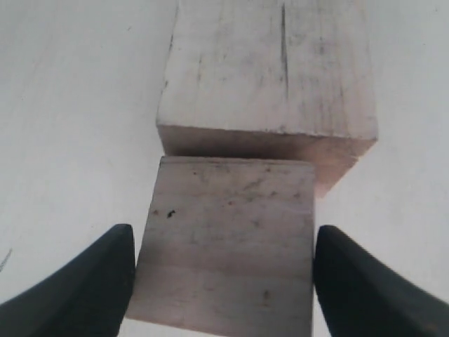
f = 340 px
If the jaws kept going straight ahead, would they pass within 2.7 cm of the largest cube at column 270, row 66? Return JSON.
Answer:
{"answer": false}
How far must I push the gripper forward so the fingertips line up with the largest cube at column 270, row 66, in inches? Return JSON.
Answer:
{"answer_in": 1.2}
